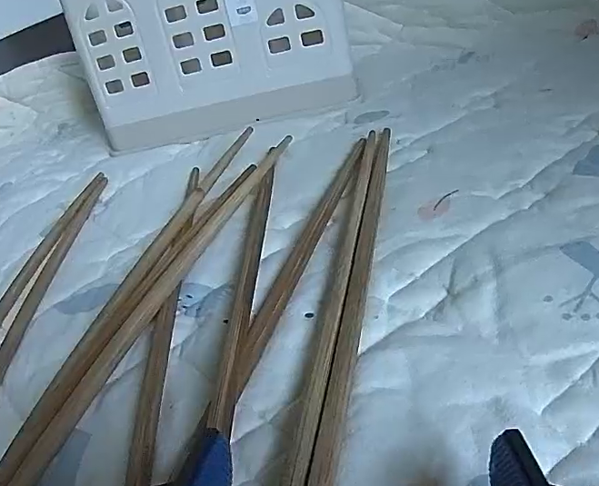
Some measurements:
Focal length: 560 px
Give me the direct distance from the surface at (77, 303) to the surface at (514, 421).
20 centimetres
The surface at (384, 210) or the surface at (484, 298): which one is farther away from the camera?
the surface at (384, 210)
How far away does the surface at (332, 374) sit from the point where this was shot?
17 centimetres
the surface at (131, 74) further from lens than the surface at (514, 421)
yes
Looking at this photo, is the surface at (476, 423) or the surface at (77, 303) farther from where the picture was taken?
the surface at (77, 303)
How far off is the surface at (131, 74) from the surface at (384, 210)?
23 centimetres
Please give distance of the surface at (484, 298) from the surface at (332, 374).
6 centimetres
